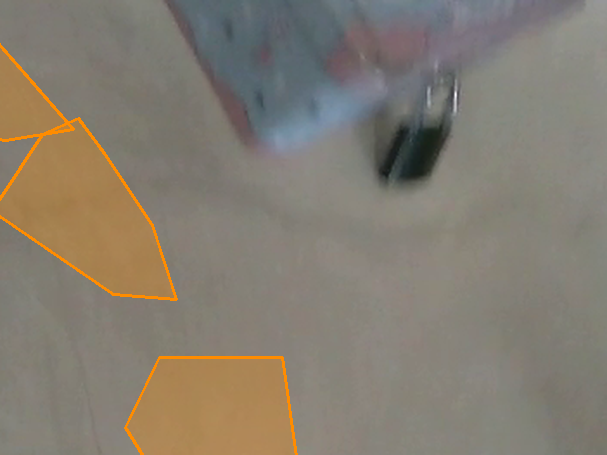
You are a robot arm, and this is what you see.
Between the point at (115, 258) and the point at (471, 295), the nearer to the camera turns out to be the point at (115, 258).
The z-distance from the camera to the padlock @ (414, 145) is 322 mm.
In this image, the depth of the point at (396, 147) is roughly 321 mm.
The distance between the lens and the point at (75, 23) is 260 mm.
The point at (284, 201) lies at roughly 294 mm from the camera.
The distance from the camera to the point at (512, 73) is 434 mm.
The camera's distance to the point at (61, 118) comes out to 243 mm.
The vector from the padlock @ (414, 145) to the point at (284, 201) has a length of 69 mm.
